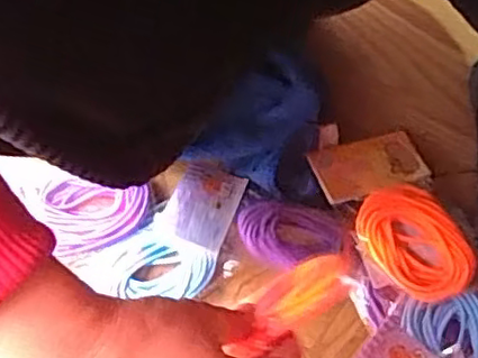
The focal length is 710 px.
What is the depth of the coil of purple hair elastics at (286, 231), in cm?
53.0
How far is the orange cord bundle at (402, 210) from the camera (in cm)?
54.4
